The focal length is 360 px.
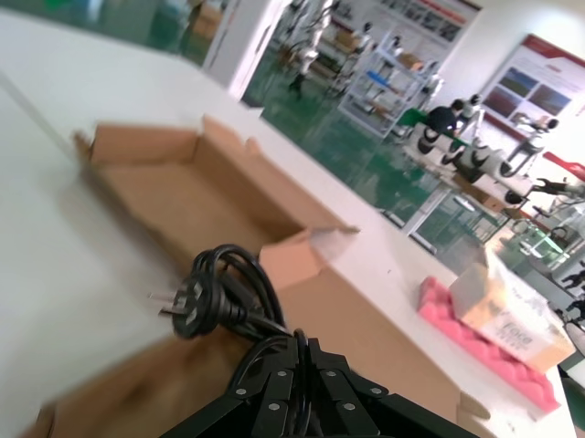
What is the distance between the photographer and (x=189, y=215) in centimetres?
45.8

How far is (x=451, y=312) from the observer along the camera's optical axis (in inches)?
22.19

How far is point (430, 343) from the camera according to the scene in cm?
50.9

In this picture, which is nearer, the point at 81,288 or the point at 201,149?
the point at 81,288

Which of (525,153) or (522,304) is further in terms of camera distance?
(525,153)

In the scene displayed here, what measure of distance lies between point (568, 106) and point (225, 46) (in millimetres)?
5745

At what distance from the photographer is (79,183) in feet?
1.339

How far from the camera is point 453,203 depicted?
4588mm

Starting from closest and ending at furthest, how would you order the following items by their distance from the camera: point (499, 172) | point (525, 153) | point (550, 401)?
point (550, 401) → point (499, 172) → point (525, 153)

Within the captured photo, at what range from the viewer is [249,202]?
53.1cm

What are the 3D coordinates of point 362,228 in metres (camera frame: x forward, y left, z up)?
(0.731, -0.139, -0.016)

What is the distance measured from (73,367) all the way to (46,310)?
5.4 cm

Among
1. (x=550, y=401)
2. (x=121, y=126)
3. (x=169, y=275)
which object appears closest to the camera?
(x=169, y=275)

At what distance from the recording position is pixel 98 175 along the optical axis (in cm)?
40.8

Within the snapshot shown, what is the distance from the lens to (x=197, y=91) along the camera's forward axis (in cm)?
92.2

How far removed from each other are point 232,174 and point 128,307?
27.7cm

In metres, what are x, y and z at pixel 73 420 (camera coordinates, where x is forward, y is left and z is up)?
(0.199, 0.124, -0.112)

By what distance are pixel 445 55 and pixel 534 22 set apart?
4.344ft

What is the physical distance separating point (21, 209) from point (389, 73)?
671.8cm

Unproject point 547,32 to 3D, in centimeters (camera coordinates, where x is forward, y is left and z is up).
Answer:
(550.7, -395.1, 293.4)

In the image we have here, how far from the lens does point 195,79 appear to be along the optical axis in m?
0.991

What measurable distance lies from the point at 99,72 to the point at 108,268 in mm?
527

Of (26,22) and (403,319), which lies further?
(26,22)
